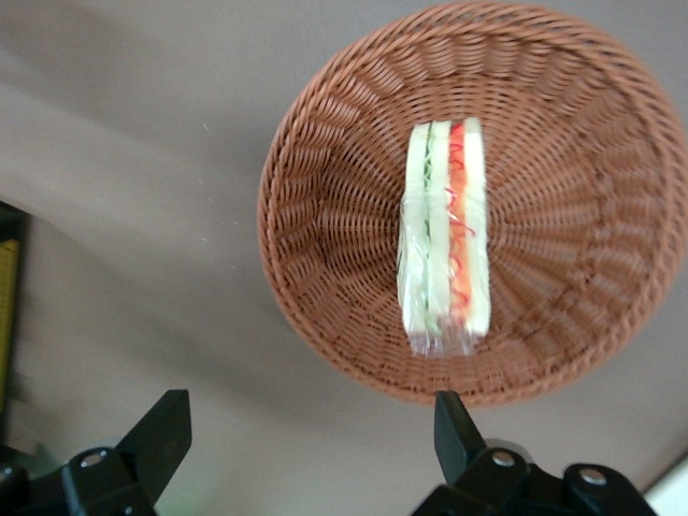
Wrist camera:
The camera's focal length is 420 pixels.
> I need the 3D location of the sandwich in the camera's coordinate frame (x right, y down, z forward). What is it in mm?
(60, -13, 255)
